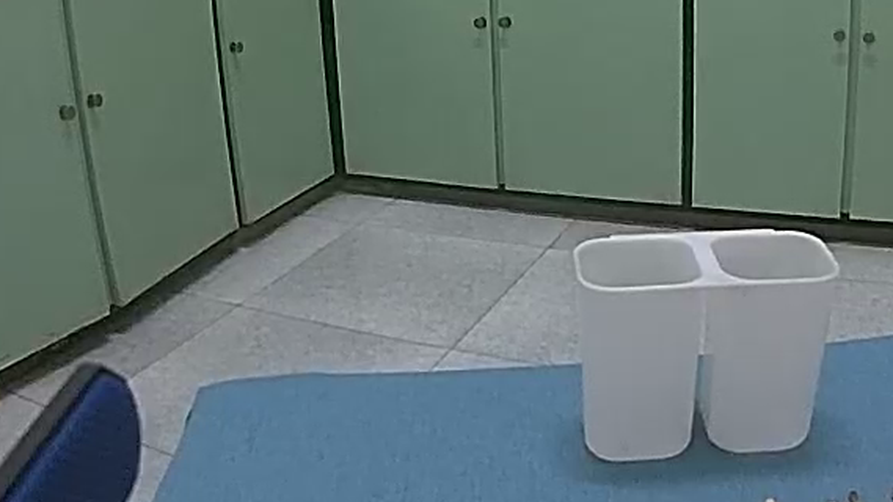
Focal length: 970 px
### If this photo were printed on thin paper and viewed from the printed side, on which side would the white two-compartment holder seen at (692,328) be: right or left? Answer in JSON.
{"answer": "right"}

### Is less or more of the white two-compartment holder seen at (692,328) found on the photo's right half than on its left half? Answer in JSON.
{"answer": "more"}

